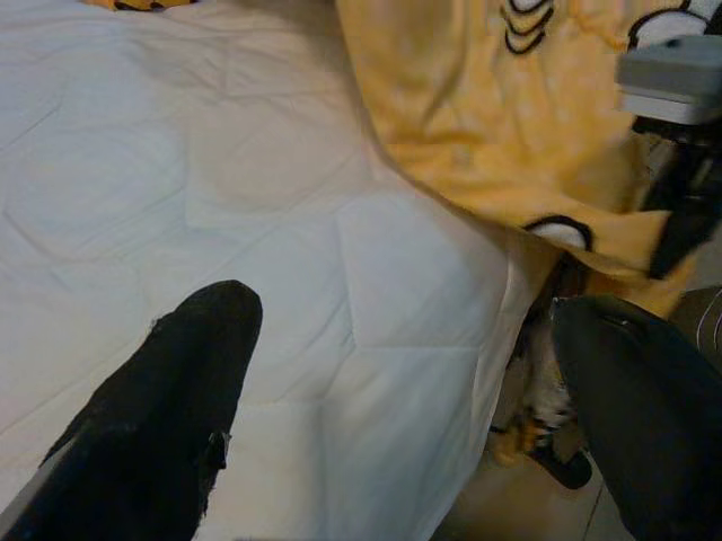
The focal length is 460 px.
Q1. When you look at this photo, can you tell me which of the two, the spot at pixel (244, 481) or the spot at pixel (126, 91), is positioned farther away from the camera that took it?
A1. The spot at pixel (126, 91) is the farther one.

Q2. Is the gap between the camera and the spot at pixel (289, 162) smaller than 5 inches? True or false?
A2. false

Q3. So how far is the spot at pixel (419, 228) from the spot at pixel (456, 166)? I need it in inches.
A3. About 1.8 inches apart.

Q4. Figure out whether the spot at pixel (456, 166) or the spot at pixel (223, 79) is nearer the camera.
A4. The spot at pixel (456, 166), by the look of it.

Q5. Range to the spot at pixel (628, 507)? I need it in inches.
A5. Roughly 2.8 inches from the viewpoint.

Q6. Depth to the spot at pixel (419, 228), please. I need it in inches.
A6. The depth is 11.4 inches.

